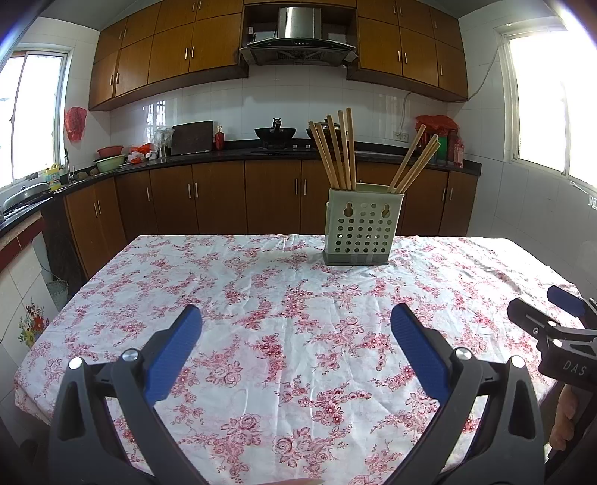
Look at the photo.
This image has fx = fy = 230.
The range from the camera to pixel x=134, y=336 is 23.3cm.
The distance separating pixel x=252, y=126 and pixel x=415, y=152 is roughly 156.6cm.
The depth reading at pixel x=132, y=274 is 36.2cm.
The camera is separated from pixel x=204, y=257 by 43.9cm.
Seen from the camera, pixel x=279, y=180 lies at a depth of 150.8cm.
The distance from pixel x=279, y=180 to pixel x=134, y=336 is 139.2cm.
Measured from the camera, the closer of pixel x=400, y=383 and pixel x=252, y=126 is pixel x=400, y=383.
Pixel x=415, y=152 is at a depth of 191.0cm.
